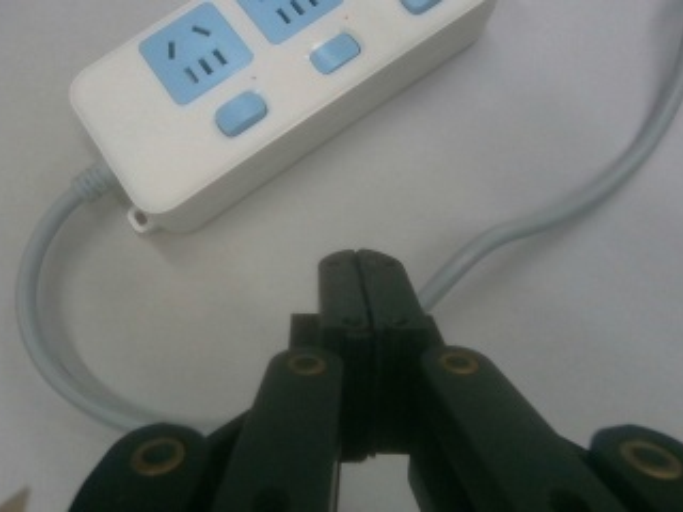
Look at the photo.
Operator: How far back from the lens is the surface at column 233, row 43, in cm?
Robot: It's 17.4 cm away.
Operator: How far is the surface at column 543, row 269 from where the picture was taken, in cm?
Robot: Looks like 18.6 cm.
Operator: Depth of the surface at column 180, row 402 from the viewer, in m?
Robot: The depth is 0.174 m.
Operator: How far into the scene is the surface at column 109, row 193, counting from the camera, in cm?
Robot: About 19.1 cm from the camera.
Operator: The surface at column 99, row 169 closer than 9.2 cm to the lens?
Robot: no
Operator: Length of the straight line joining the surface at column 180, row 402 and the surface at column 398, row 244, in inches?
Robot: Best guess: 4.1 in.
